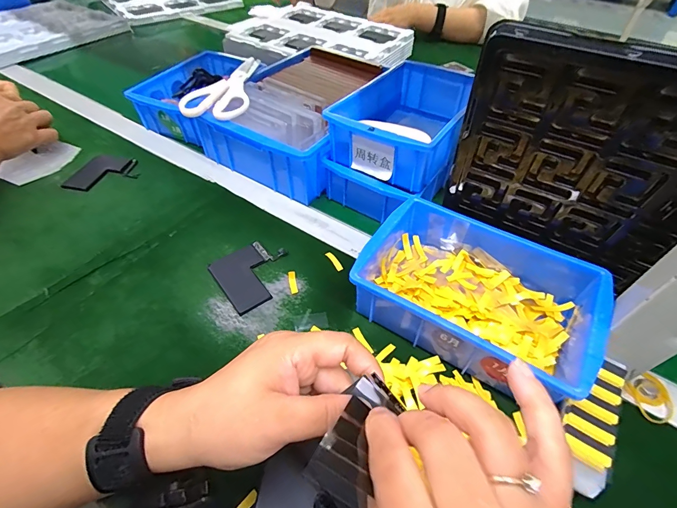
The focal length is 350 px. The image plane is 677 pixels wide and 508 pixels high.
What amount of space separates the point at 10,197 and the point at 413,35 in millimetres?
798

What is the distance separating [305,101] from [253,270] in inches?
10.01

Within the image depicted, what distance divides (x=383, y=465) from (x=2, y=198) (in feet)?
1.92

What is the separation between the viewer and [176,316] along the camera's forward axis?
35.0 centimetres

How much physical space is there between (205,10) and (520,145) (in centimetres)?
110.6

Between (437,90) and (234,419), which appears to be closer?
(234,419)

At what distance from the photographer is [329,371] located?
209mm

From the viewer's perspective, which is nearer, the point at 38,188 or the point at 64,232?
the point at 64,232

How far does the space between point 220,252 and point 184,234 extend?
60 mm

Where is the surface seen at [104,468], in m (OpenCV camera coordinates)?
(-0.122, 0.112, 0.185)

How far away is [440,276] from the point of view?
362 millimetres

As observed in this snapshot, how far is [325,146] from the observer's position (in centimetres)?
42.5

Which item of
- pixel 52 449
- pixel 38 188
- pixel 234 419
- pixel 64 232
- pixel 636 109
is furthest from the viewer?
pixel 38 188

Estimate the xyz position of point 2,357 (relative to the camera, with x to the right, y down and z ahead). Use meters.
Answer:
(-0.303, 0.093, 0.319)

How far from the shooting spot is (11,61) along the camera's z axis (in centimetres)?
76.4

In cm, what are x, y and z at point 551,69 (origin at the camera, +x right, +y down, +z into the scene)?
(14.1, -12.2, 23.4)

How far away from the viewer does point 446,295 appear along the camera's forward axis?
341 mm

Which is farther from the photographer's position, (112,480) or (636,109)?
(636,109)

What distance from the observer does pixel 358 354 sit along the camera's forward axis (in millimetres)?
206

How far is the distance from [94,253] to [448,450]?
42.1 cm

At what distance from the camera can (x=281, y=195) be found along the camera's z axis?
47.8 cm

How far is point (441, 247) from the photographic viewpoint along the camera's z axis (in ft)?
1.30

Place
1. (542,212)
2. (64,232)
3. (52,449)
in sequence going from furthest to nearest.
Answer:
(64,232)
(542,212)
(52,449)
